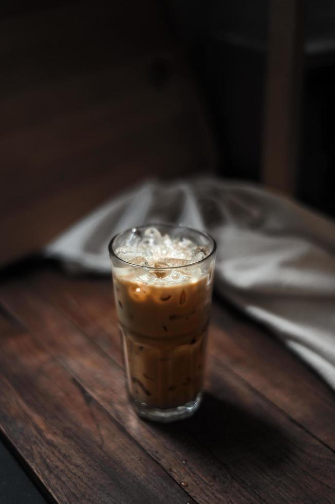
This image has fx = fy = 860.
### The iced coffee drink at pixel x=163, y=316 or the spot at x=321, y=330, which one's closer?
The iced coffee drink at pixel x=163, y=316

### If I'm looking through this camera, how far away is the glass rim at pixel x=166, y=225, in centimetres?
74.3 centimetres

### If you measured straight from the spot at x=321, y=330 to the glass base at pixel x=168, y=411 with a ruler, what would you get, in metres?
0.162 metres

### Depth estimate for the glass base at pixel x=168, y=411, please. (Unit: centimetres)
72.5 centimetres

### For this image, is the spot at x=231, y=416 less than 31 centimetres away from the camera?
No

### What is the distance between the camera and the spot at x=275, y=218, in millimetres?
902 millimetres

